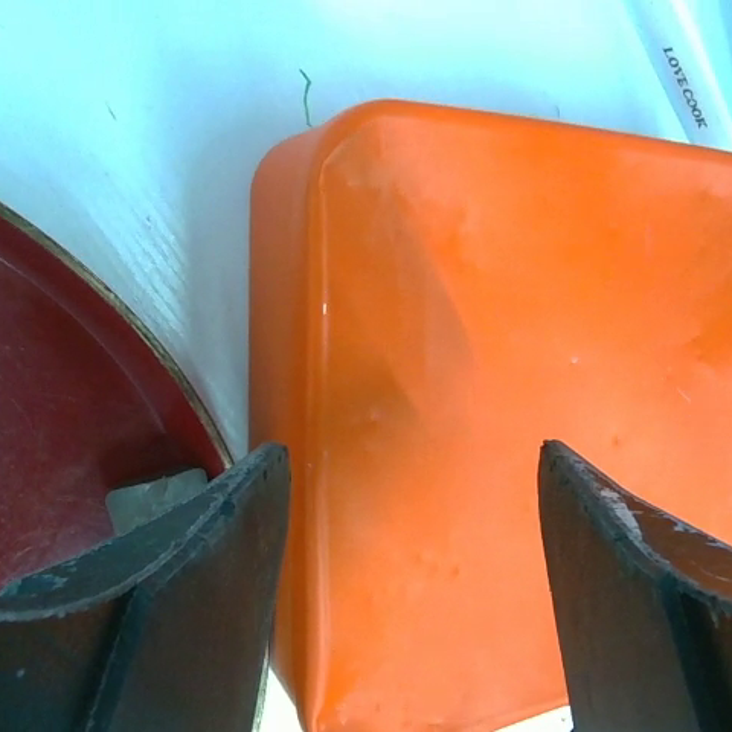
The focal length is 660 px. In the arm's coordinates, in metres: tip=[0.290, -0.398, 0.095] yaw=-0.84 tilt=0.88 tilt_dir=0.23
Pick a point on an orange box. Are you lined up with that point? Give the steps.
Orange box: pixel (525, 270)
Going straight down, the gripper lands at: (369, 431)
Gap right in the image ≈ 0.047 m
Gap up in the image ≈ 0.041 m
Image right, in the arm's axes = (cos(yaw), sin(yaw)) = (cos(-0.84), sin(-0.84)) = (0.667, -0.745)
Image up, in the arm's axes = (-sin(yaw), cos(yaw)) = (0.745, 0.667)
Move = gap right × image right + gap up × image up = 0.047 × (0.667, -0.745) + 0.041 × (0.745, 0.667) = (0.062, -0.008) m
New position = tip + move = (0.290, -0.398) + (0.062, -0.008) = (0.352, -0.406) m
Length of the move = √(0.062² + (-0.008)²) = 0.063 m
Lined up (within 0.02 m)? 0.063 ≥ 0.02, so no
